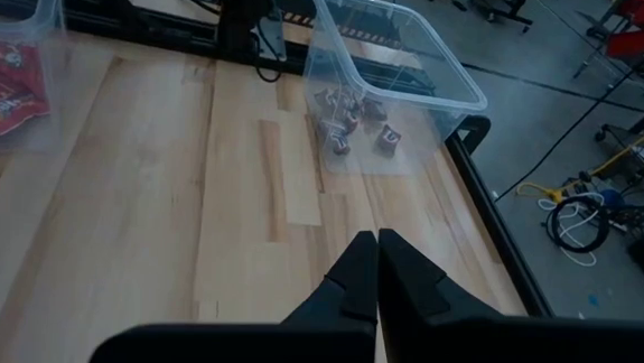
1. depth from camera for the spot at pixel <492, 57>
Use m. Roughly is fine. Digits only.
3.4
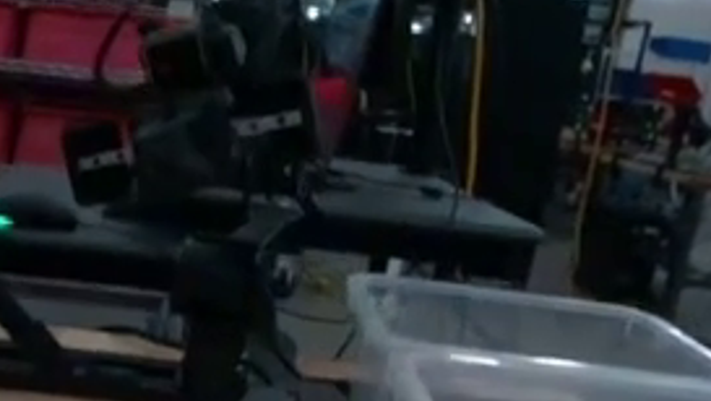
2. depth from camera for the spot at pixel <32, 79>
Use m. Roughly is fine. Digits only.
2.6
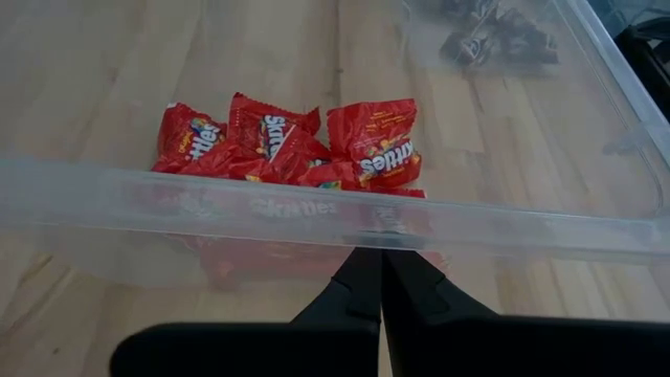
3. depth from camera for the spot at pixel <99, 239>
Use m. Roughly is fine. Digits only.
0.2
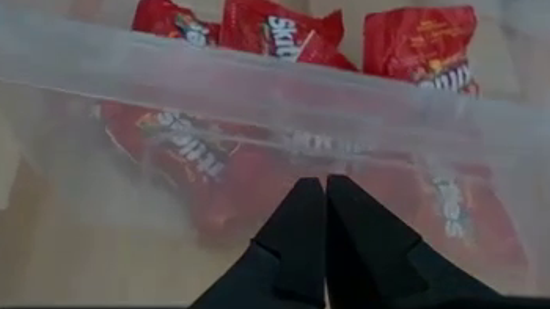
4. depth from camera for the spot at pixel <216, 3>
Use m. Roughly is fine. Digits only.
0.3
